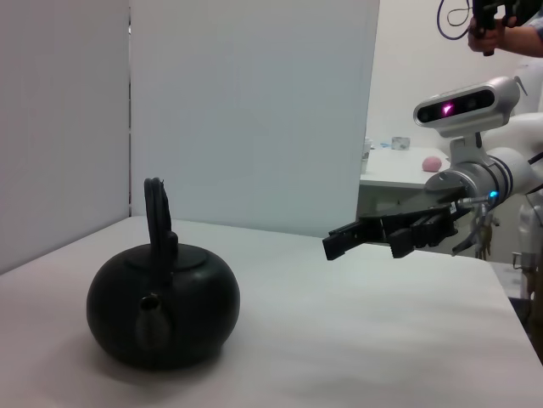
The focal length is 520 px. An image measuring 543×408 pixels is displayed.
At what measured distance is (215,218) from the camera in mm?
910

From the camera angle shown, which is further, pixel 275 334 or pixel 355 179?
pixel 355 179

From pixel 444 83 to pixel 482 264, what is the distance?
6.559ft

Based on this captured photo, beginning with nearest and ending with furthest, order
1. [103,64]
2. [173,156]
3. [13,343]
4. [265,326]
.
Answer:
[13,343] → [265,326] → [103,64] → [173,156]

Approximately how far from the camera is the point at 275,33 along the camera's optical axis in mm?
812

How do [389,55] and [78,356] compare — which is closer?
[78,356]

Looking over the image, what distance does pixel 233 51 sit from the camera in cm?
83.3

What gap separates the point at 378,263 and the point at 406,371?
293 millimetres

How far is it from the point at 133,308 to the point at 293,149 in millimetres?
498

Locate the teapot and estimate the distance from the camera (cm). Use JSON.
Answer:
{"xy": [162, 310], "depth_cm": 36.9}

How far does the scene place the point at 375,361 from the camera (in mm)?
476

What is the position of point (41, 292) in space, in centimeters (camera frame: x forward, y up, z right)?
(58.4, -9.7, -25.1)

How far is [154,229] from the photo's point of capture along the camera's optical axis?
42.2 cm

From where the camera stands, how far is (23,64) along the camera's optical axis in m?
0.628

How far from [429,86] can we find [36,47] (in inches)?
88.80

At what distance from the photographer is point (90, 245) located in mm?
761

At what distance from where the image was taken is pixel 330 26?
2.598 ft

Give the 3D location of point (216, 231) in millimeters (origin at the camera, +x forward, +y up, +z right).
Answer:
(865, -43, -82)

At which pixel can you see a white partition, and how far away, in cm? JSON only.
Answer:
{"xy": [255, 111], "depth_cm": 84.9}
